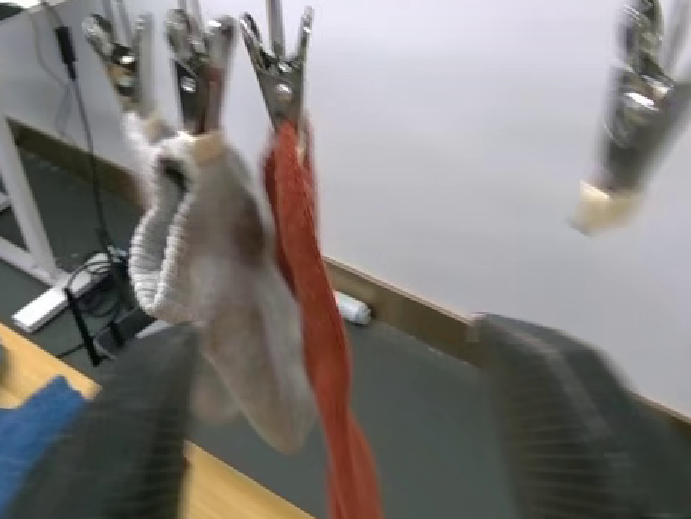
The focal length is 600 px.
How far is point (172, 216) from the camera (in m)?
0.240
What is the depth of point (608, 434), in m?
0.067
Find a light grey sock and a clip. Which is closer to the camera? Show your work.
Light grey sock: pixel (204, 270), depth ≈ 25.2 cm
Clip: pixel (201, 52), depth ≈ 20.5 cm
Depths: 20.5 < 25.2
Answer: clip
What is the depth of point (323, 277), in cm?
24.3
